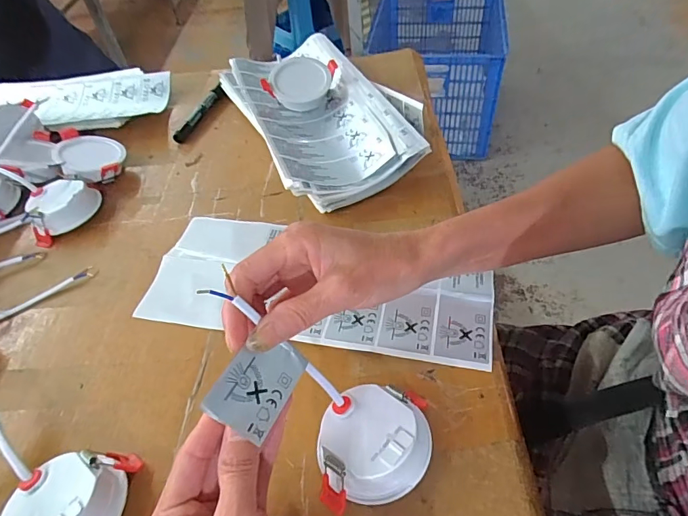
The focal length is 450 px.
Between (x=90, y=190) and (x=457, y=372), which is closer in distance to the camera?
(x=457, y=372)

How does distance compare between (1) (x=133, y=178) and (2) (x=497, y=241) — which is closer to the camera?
(2) (x=497, y=241)

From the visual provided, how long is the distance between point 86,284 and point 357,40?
1465mm

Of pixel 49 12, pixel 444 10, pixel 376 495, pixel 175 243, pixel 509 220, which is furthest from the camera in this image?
pixel 444 10

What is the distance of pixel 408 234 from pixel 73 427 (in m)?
0.278

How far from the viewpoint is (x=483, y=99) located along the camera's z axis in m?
1.609

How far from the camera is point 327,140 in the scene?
50.1 centimetres

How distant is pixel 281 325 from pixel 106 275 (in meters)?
0.251

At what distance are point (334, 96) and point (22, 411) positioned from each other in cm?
43.8

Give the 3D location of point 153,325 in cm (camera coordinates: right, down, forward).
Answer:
(-16.0, 5.7, 38.1)

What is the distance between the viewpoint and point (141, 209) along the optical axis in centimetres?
49.0

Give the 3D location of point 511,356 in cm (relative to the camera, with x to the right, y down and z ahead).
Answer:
(16.9, 10.0, 45.8)

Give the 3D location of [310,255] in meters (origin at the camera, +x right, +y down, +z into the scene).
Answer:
(-0.020, -0.002, 0.266)

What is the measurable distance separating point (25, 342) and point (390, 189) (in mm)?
359

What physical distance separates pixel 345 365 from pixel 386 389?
5.5 centimetres

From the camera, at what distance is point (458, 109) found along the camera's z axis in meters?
1.661

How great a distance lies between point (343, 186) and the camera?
17.46 inches

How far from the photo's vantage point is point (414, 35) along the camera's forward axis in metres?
2.207

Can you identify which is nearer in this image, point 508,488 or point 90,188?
point 508,488

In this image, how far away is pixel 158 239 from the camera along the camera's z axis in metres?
0.451

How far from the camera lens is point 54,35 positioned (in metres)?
1.193

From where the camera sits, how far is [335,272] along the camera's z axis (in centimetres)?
26.2

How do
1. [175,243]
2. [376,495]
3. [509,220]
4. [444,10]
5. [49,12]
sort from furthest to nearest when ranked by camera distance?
[444,10] > [49,12] > [175,243] > [509,220] > [376,495]
